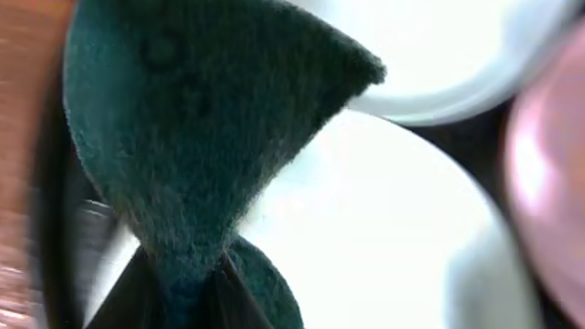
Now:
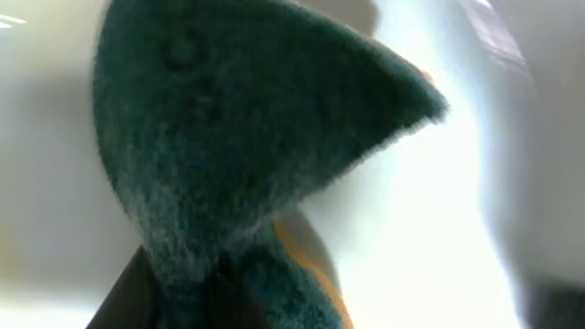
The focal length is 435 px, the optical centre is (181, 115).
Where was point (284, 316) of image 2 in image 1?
moved
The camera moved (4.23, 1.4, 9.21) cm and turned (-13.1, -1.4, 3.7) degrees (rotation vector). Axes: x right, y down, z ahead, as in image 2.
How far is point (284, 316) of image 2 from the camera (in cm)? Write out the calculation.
Match in image 1: it moved, so can't triangulate
Depth by eye ≈ 10.1 cm
